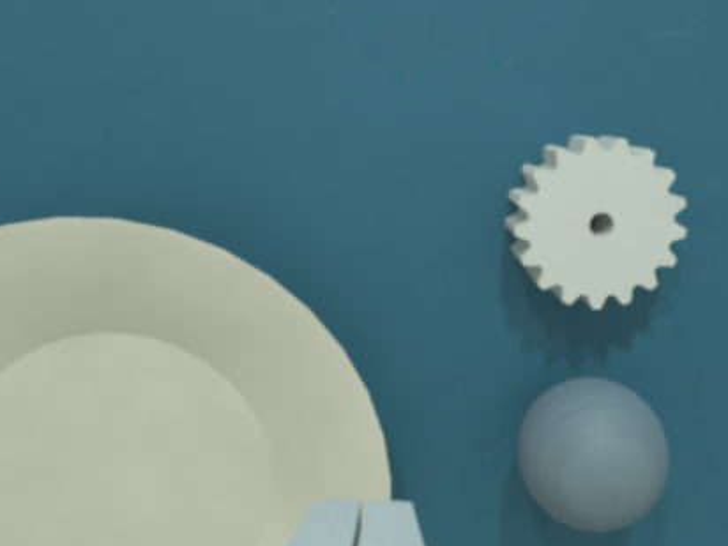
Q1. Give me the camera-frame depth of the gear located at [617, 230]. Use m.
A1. ~0.194 m

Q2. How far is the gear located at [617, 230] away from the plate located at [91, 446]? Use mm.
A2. ~170 mm

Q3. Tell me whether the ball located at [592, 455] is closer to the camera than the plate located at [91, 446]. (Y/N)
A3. Y

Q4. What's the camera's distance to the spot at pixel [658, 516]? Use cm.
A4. ~23.3 cm

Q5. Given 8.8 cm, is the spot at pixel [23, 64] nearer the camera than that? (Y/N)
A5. N

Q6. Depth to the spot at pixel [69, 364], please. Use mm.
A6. ~222 mm

